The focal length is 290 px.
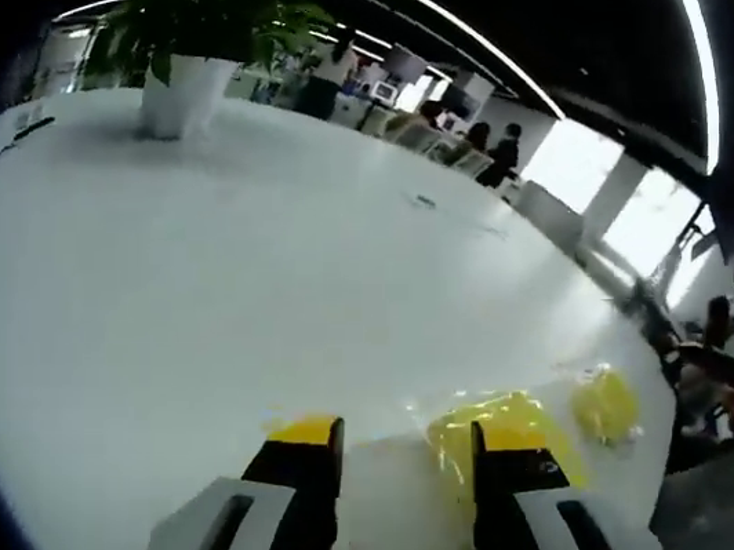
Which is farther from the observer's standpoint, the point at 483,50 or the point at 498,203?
the point at 483,50

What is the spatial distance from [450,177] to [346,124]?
2.327 metres

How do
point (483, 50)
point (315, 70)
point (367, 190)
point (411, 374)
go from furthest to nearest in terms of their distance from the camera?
point (483, 50) → point (315, 70) → point (367, 190) → point (411, 374)

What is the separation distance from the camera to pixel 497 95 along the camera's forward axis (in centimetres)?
557.2

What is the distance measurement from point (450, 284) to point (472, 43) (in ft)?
18.672

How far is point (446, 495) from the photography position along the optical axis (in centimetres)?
11.7

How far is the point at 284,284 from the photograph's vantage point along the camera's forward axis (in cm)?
20.5

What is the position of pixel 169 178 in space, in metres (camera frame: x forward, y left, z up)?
(0.248, 0.216, 0.102)

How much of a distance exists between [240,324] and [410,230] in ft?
0.893

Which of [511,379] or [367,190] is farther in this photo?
[367,190]

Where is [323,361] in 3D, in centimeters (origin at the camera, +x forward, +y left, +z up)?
(16.6, 2.6, -5.1)

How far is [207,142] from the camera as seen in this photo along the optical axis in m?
0.360

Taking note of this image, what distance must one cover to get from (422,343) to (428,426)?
71 mm

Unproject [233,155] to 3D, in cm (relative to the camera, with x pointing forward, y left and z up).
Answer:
(35.8, 19.2, 16.7)

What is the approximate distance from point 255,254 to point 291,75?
3.150m

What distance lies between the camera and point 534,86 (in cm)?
360.9

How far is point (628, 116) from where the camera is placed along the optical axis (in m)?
2.501

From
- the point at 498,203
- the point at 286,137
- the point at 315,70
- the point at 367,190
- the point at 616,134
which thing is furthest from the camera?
the point at 616,134

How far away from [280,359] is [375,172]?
0.476 metres

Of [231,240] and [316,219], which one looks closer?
[231,240]

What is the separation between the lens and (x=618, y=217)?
133.97 inches

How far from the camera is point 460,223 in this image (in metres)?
0.516

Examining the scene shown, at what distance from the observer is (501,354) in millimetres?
239
